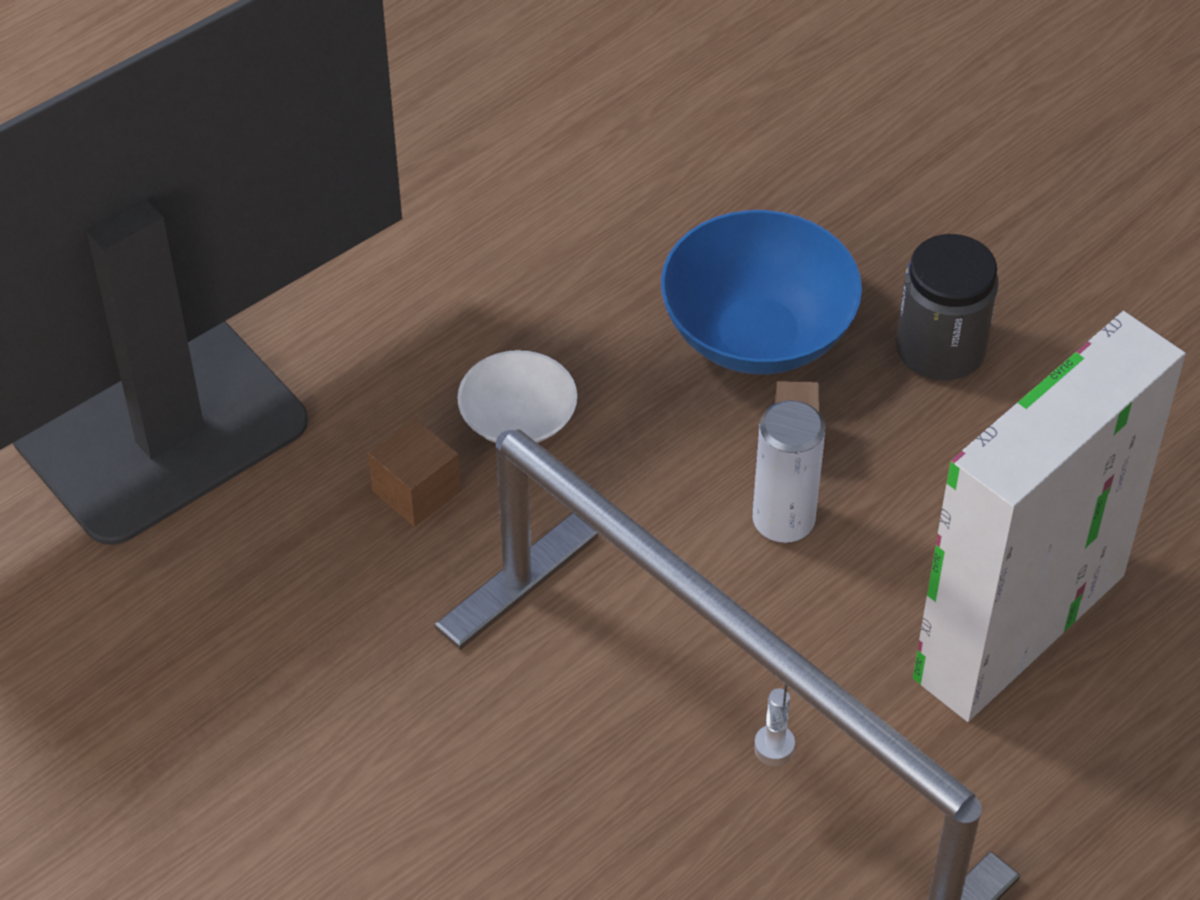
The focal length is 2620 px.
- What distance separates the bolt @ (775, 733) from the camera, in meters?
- 1.98 m
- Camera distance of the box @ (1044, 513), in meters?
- 1.93 m
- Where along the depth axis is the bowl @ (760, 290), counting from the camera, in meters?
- 2.37 m
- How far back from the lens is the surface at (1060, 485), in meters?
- 1.92 m
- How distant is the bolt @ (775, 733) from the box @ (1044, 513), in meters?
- 0.26 m
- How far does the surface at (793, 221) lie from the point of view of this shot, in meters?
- 2.35 m
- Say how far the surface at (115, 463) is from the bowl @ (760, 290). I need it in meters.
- 0.60 m
